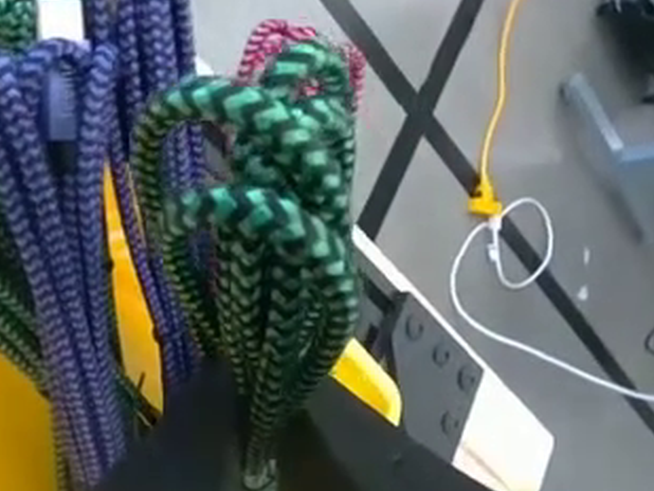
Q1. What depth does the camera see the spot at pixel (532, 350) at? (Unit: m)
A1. Maybe 2.08 m.

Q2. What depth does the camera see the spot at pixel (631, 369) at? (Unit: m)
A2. Maybe 2.53 m.

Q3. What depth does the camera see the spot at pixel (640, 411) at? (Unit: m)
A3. Maybe 2.55 m.

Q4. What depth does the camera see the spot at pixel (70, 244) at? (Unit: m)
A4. Maybe 0.10 m.

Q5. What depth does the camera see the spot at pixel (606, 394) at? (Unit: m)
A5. Maybe 2.39 m.

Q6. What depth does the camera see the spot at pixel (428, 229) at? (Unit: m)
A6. Maybe 1.76 m.

